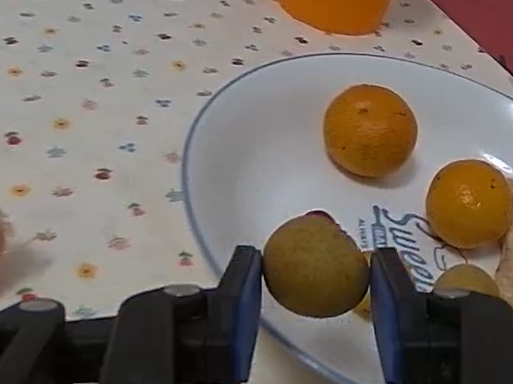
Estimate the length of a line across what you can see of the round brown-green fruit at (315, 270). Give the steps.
Actual size: about 2.5 cm
Edges: (275, 230), (352, 307)
Size in the image = sqrt((352 - 275)^2 + (307 - 230)^2) = 109 px
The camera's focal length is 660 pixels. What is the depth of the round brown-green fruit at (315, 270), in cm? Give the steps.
Distance = focal length * actual size / size in the image = 660 * 2.5 / 109 = 15.1 cm
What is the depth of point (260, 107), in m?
0.286
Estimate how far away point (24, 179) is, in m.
0.253
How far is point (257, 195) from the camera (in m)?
0.266
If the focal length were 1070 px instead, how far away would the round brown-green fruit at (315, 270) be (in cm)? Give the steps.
Distance = focal length * actual size / size in the image = 1070 * 2.5 / 109 = 24.5 cm
